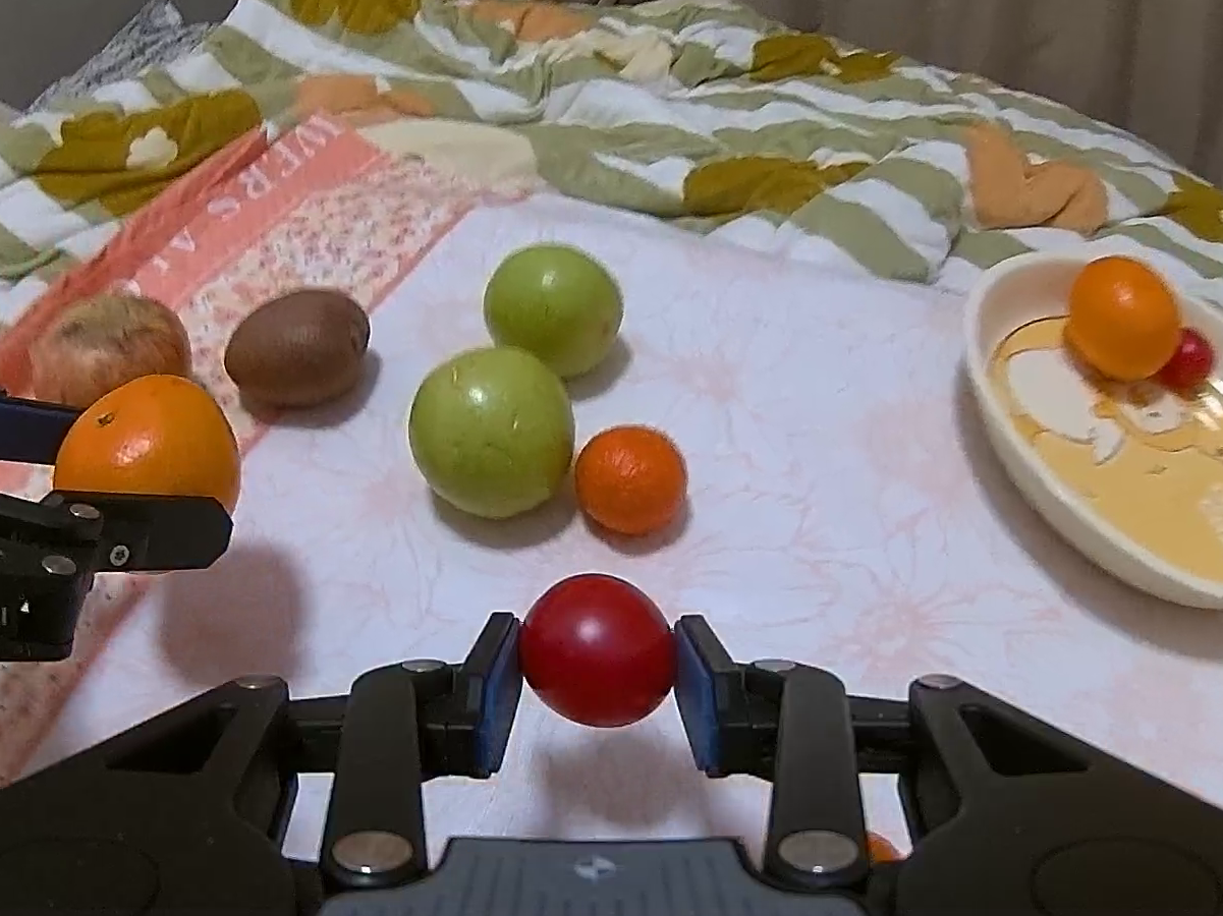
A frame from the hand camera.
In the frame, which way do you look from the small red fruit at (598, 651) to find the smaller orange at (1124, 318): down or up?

Up

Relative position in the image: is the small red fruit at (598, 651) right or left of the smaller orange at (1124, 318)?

Left

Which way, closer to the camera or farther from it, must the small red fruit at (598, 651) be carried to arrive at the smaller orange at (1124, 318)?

Farther

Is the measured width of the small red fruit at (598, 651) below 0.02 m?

No

